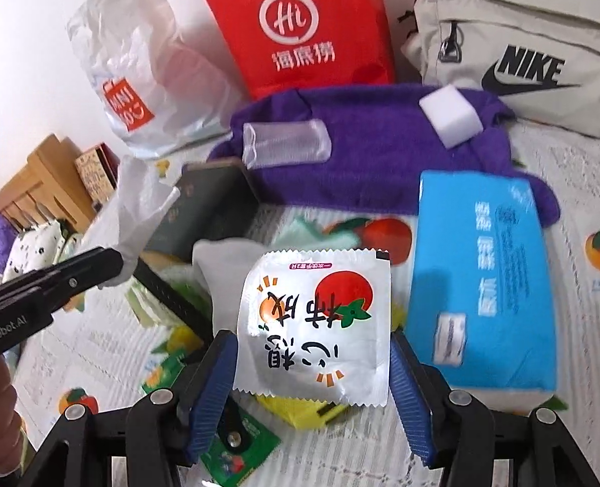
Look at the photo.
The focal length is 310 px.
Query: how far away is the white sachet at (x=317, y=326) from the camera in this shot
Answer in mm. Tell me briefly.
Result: Roughly 113 millimeters.
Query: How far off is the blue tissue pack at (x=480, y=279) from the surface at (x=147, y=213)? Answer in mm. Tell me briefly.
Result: Close to 202 millimeters.
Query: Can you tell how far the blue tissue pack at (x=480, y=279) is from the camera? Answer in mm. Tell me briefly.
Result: About 145 millimeters.
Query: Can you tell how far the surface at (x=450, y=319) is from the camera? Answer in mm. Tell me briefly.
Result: Approximately 138 millimeters.
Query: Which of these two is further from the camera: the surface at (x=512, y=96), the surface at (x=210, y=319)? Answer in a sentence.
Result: The surface at (x=512, y=96) is the more distant one.
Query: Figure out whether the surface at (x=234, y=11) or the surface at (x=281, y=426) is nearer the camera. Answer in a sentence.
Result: The surface at (x=281, y=426) is closest.
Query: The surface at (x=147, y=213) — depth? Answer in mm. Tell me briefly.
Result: Close to 182 millimeters.
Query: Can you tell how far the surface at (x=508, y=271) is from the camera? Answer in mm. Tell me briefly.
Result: Estimated at 141 millimeters.
